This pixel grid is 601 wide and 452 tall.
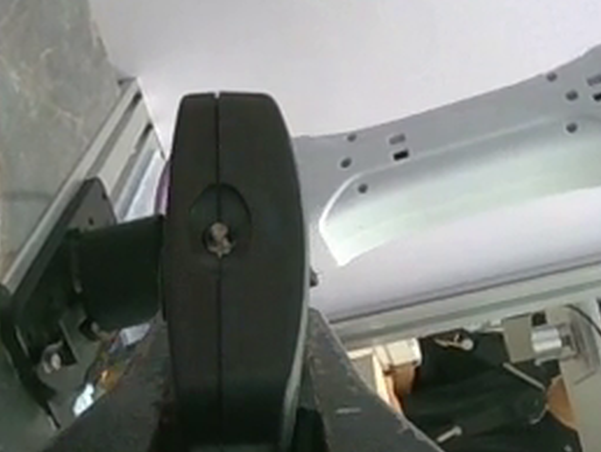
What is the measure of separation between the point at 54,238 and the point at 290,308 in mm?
470

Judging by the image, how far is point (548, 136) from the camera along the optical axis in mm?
460

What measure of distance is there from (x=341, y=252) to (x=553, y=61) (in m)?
0.41

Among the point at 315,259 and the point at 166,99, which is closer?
the point at 315,259

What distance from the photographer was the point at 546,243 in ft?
2.87

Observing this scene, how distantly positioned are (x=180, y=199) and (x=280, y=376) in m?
0.02

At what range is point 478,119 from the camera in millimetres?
476

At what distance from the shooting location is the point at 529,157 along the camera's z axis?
46.2cm

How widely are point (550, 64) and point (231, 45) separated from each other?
28.4 cm

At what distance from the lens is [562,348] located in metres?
1.16

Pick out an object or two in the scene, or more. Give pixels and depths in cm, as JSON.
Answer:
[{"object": "remote control", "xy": [234, 280], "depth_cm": 8.6}]

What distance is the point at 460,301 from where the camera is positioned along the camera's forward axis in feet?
2.92

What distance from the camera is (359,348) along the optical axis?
35.86 inches

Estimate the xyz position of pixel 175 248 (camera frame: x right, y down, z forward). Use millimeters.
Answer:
(-12, 2, 86)

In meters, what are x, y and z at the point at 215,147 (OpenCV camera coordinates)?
(-0.008, -0.008, 0.090)

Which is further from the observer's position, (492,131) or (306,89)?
(306,89)

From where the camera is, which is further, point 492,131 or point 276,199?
point 492,131

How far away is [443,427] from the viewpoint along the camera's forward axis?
5.085 ft
